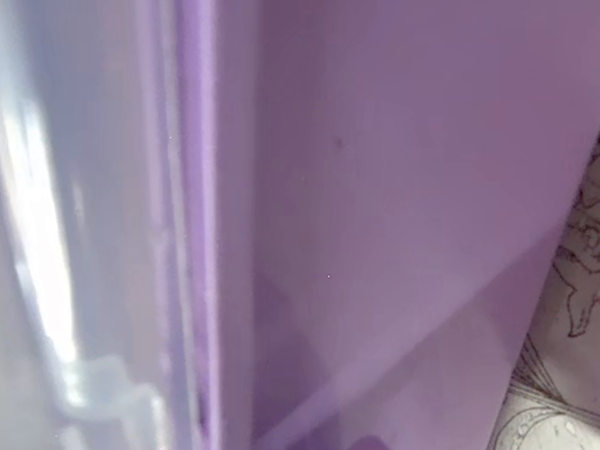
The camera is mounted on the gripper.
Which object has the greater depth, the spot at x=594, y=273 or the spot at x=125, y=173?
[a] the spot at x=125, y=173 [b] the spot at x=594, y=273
[b] the spot at x=594, y=273
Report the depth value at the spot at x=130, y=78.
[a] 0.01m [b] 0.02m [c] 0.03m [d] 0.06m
[d] 0.06m
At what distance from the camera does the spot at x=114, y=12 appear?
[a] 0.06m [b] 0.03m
[a] 0.06m
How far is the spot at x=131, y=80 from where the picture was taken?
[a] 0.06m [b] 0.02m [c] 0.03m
[a] 0.06m
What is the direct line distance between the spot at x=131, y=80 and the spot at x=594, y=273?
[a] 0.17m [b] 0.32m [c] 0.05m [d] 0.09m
[d] 0.09m
